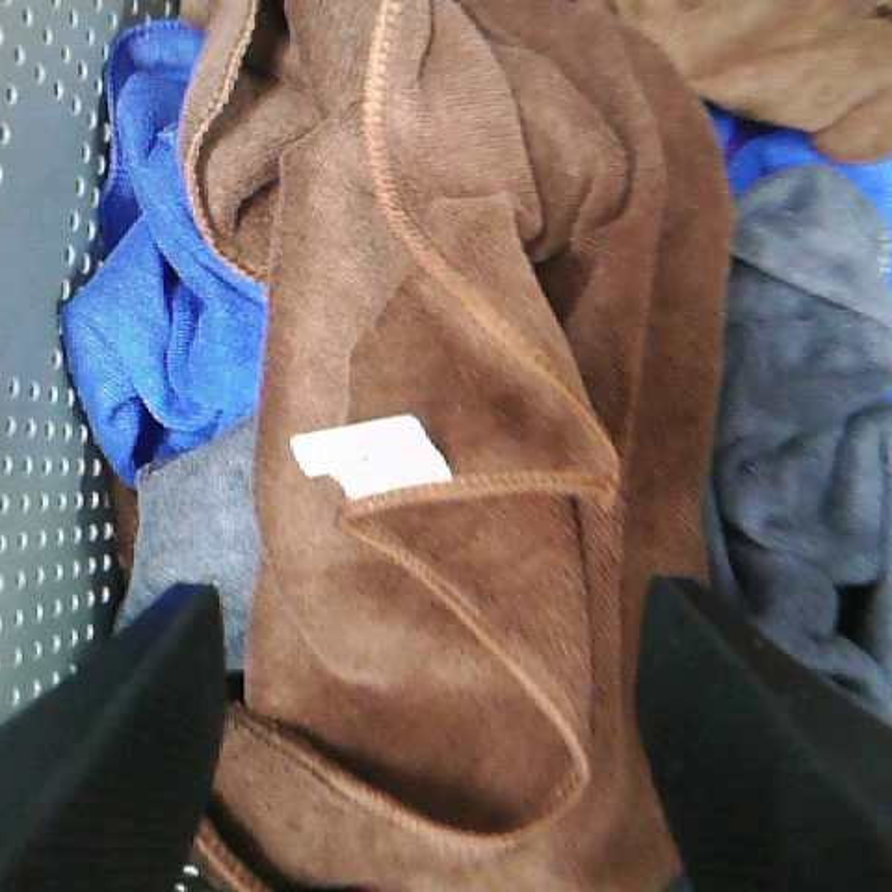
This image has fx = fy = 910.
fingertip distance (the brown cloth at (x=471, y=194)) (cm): 15.0
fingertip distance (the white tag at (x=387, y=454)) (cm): 9.1
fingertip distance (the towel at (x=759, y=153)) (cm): 23.2
